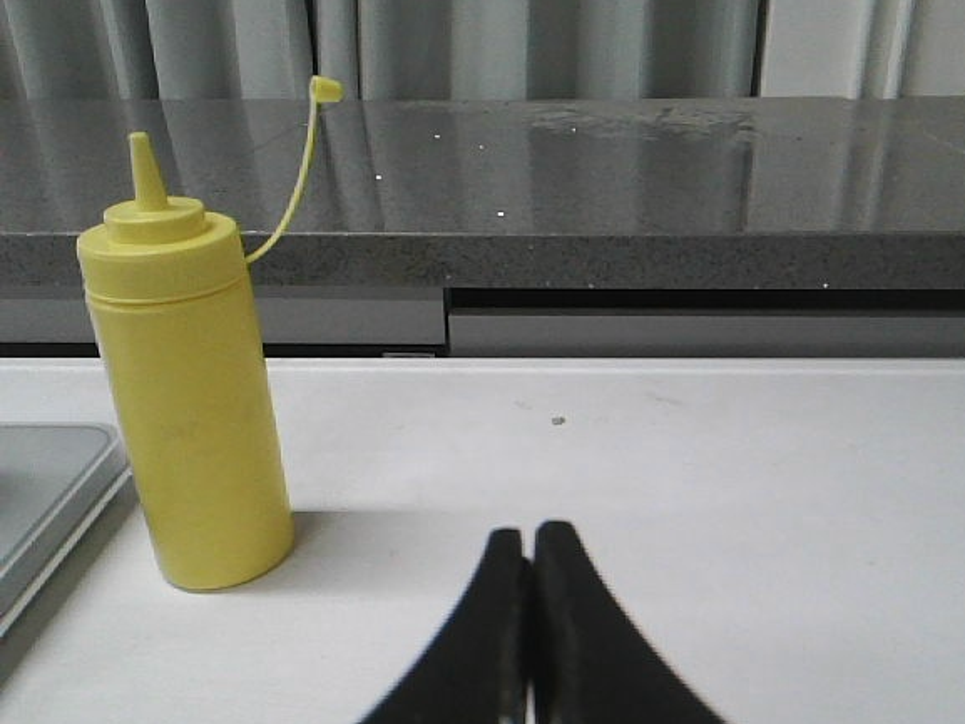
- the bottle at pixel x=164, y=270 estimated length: 19.9 centimeters
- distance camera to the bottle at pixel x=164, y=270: 31.3 centimeters
